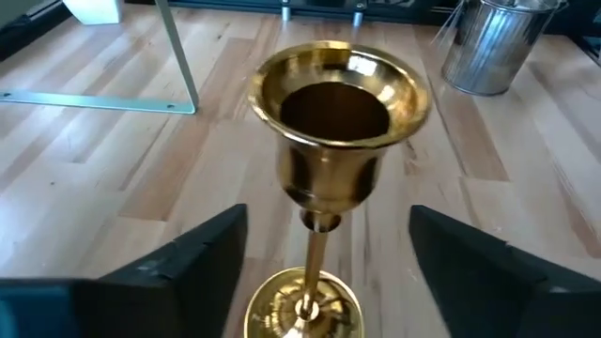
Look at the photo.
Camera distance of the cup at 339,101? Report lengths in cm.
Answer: 7.1 cm
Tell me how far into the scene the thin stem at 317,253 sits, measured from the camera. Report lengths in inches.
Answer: 4.1 in
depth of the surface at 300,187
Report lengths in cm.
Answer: 6.7 cm
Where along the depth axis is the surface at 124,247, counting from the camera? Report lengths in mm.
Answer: 204 mm
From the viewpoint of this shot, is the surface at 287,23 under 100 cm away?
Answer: yes
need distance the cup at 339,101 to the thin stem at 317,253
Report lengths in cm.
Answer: 5.5 cm
